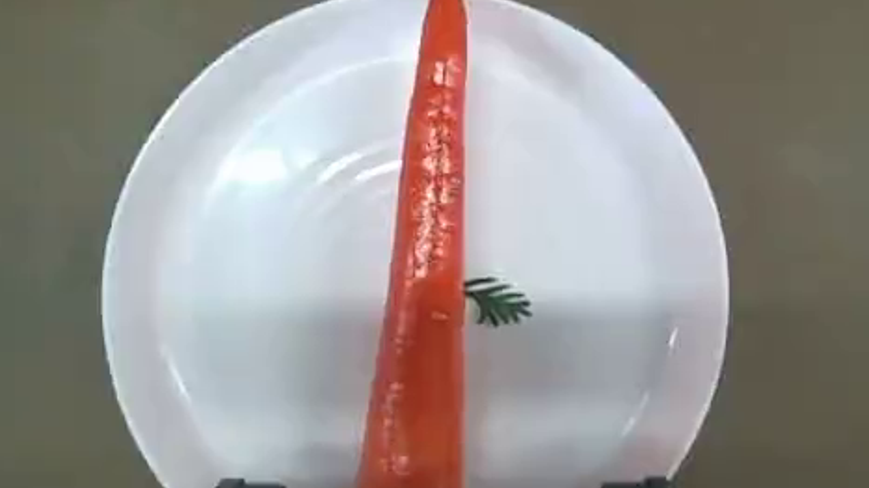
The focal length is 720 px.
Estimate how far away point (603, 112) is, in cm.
22.8
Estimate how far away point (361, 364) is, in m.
0.223
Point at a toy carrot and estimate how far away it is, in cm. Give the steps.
Location: (410, 462)
Opposite edges: (380, 343), (461, 343)
Size in the image = 461 - 380 = 81 px
Real size ≈ 2.3 cm
Depth = focal length × real size / size in the image = 720 × 2.3 / 81 = 20.4 cm
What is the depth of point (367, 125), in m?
0.220
